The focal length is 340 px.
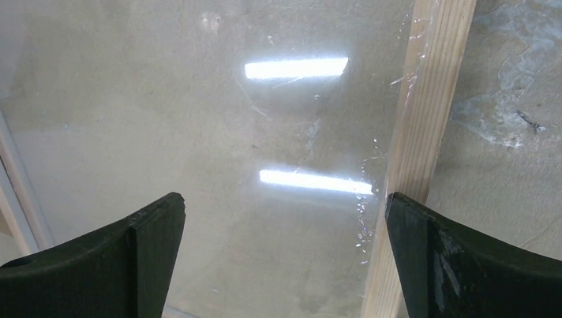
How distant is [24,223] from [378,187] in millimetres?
330

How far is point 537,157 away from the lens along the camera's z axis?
0.469ft

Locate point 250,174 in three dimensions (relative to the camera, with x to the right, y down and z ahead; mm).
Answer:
(-18, 10, 206)

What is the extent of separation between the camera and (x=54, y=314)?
0.067 meters

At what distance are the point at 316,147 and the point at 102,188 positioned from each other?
7.19 inches

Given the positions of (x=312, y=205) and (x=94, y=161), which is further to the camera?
(x=94, y=161)

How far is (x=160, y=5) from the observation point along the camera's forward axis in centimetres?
18.0

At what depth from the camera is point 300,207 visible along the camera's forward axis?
203mm

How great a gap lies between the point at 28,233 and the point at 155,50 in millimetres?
254

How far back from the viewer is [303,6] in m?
0.153

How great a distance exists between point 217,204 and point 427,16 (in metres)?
0.162

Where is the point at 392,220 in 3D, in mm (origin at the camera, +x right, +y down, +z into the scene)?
(46, 25, 140)

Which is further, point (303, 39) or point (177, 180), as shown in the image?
point (177, 180)

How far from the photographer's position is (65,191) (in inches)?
11.39

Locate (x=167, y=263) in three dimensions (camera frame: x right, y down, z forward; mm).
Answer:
(-43, 39, 129)

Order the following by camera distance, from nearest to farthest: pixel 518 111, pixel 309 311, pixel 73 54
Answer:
pixel 518 111 < pixel 73 54 < pixel 309 311

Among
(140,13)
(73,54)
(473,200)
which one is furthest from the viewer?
(73,54)

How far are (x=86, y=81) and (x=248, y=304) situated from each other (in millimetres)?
196

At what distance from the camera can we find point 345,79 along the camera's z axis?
0.525 feet

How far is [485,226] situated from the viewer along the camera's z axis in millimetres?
165

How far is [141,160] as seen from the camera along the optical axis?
0.776 feet

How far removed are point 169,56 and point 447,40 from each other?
14.0 cm

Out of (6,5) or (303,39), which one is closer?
(303,39)
